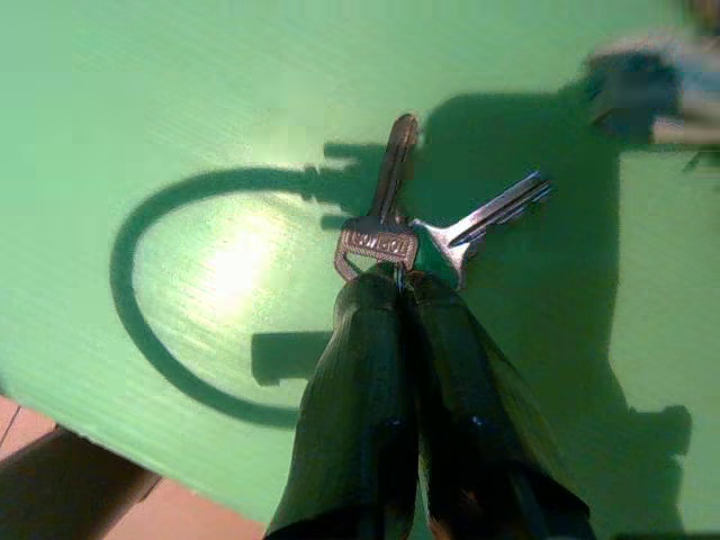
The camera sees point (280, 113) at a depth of 5 inches.
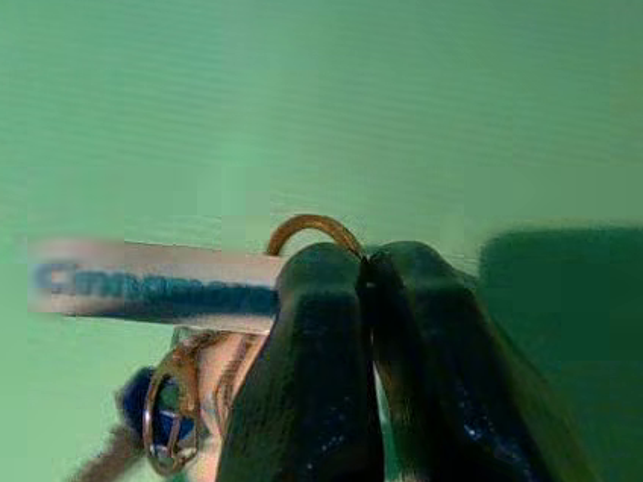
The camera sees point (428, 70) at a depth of 6 inches.
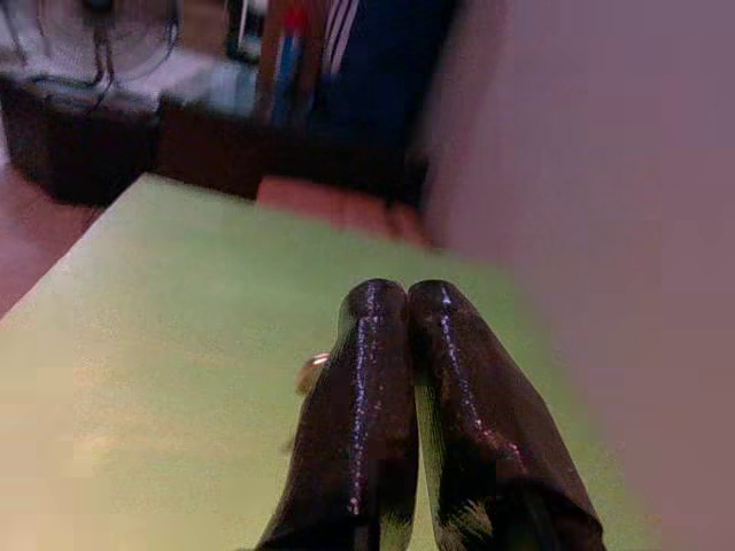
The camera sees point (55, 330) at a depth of 12 inches.
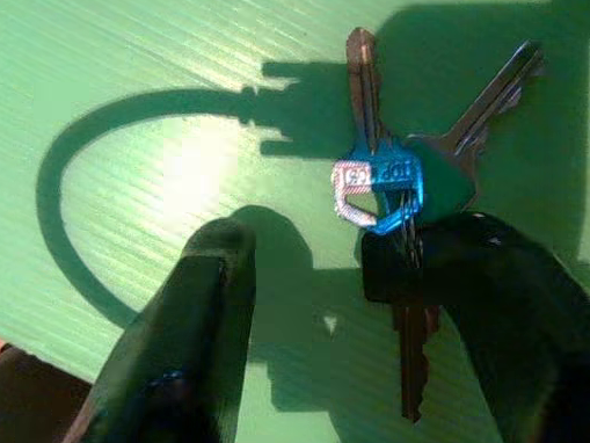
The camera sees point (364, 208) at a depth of 4 inches.
